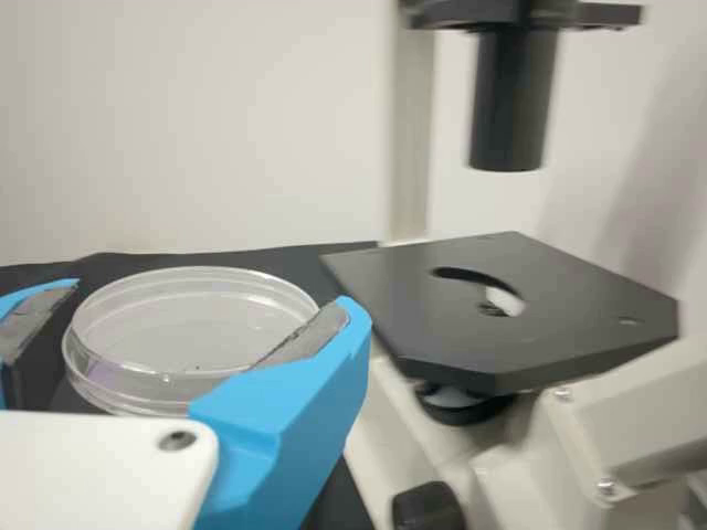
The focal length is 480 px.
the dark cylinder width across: 0.038 meters
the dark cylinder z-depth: 0.248 meters
